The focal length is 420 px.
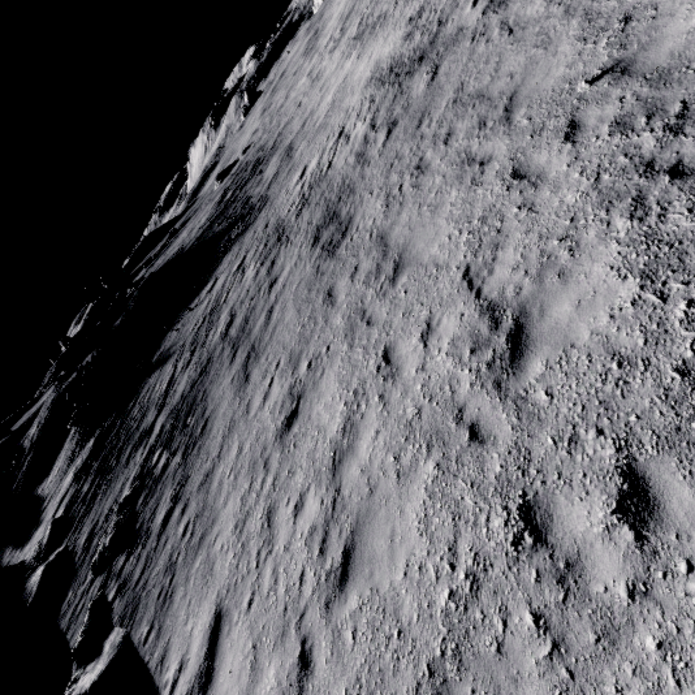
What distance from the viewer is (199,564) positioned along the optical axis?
33.7ft

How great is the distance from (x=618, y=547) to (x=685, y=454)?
1030 mm

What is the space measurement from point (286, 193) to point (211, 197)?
43.1 metres

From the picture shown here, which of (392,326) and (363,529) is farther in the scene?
(392,326)

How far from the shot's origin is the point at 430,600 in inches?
202

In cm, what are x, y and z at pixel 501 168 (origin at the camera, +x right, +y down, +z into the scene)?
(299, -348, 777)

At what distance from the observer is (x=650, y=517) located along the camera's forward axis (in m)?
3.74

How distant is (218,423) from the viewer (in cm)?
1349

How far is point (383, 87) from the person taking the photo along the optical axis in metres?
16.8

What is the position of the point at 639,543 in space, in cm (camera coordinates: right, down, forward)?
(260, 173, 373)

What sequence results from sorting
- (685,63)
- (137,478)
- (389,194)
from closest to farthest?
(685,63) → (389,194) → (137,478)

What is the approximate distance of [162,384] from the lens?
68.5 feet

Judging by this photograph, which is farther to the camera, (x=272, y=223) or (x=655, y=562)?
(x=272, y=223)

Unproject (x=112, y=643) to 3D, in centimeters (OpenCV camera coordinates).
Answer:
(-601, 755, 1139)

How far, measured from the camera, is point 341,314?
1041 cm

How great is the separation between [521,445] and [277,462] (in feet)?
19.6

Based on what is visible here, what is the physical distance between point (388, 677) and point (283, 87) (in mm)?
83207

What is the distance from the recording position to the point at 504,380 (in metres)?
5.63

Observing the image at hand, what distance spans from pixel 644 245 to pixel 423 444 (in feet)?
12.8

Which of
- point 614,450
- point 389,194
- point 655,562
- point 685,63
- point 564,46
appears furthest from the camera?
point 389,194

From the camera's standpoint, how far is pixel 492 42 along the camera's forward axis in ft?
34.5

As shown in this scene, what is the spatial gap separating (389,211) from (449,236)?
320cm

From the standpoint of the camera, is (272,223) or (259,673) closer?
(259,673)
